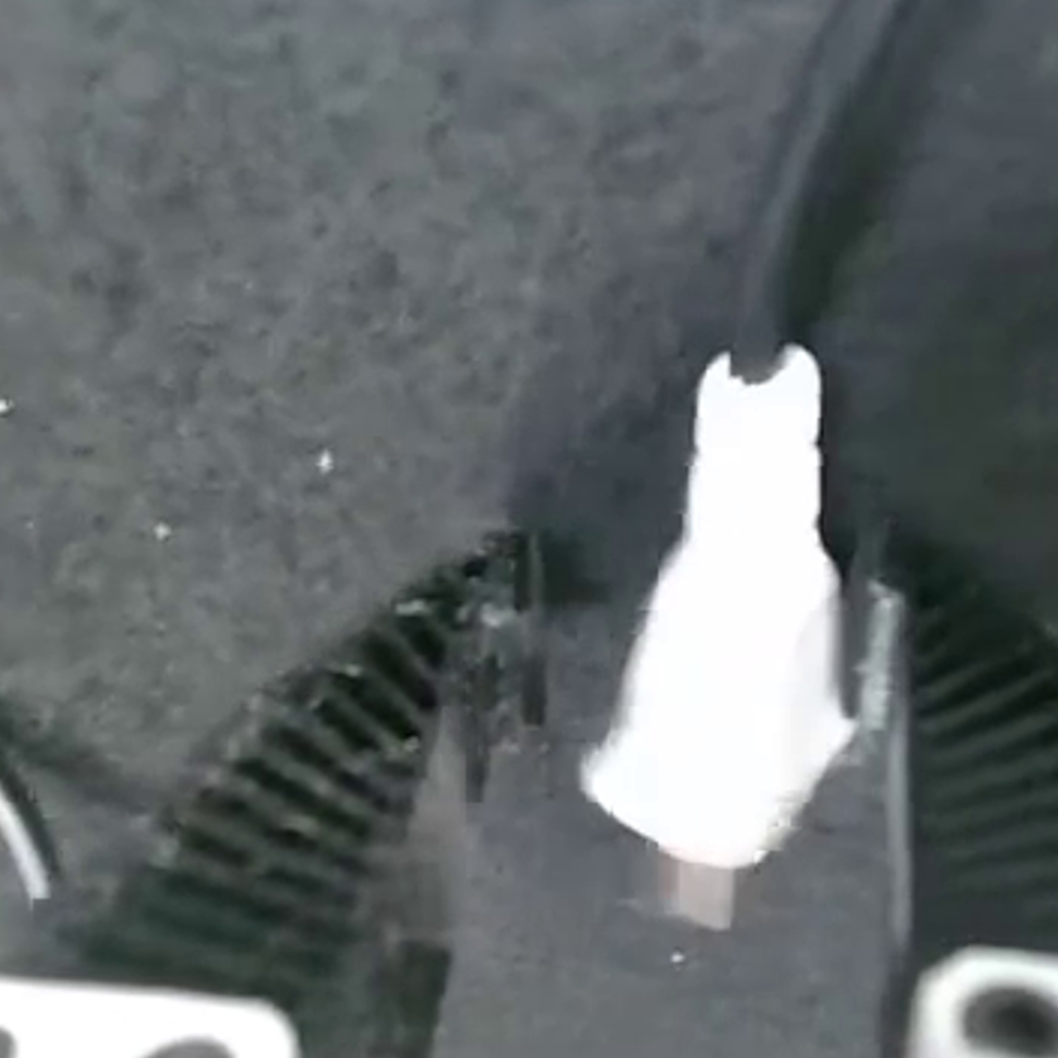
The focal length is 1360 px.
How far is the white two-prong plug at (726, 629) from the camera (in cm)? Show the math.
Actual size ≈ 1.8 cm
Edge pixels: (645, 604), (846, 666)
Size in the image = √((846 − 645)² + (666 − 604)²) = 210 px
Distance from the camera = focal length × actual size / size in the image = 1360 × 1.8 / 210 = 11.7 cm
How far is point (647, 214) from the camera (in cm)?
9.8
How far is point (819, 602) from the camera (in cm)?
11.3
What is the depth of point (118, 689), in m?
0.130
